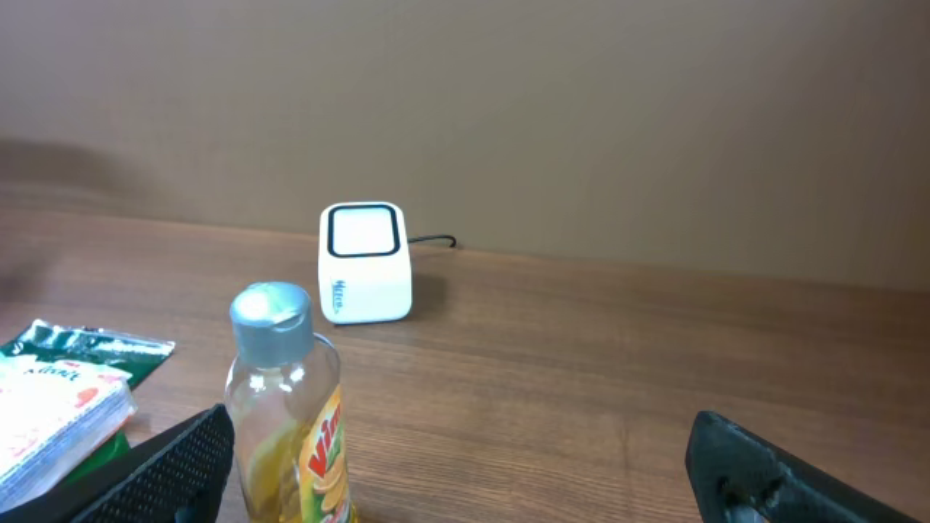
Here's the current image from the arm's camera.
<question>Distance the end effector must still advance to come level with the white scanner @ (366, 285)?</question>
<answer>13.1 in</answer>
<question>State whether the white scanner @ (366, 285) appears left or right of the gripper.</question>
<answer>left</answer>
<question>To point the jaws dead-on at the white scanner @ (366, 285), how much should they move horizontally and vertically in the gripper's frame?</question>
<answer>3.6 in left, 5.5 in down</answer>
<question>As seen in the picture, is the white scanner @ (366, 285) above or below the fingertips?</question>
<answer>above</answer>
